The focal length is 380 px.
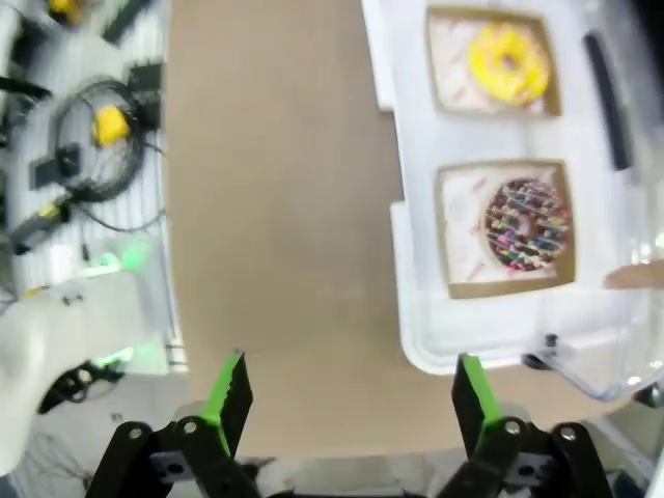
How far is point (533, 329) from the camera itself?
1.233 feet

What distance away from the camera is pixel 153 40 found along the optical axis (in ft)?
1.776

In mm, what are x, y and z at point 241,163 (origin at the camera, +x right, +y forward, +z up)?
(-101, 397, 104)

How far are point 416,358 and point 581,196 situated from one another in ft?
0.859

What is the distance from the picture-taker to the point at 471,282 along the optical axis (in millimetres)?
378

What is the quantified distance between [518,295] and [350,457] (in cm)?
27.8

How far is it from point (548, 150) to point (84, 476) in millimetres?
2437

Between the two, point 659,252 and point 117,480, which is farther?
point 659,252

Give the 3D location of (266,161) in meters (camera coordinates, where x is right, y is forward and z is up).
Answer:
(-0.073, 0.395, 0.105)

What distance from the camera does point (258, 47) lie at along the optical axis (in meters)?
0.385

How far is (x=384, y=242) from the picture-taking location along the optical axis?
391 mm

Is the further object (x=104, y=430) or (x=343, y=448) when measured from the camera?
(x=104, y=430)

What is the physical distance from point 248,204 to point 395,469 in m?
1.271

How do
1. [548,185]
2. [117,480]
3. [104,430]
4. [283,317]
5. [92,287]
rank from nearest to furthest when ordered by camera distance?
[117,480] → [548,185] → [283,317] → [92,287] → [104,430]

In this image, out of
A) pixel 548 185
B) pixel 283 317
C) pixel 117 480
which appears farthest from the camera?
pixel 283 317

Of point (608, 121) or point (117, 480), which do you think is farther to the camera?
point (608, 121)

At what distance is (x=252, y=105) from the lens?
0.391 m

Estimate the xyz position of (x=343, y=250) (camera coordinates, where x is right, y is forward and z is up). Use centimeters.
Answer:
(1.1, 39.6, 0.8)

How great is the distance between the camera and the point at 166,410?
140.2cm

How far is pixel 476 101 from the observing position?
0.354 m

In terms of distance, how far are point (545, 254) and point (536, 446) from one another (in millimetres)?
296

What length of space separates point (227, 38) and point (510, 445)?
18.49 inches

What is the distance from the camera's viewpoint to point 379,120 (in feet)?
1.249
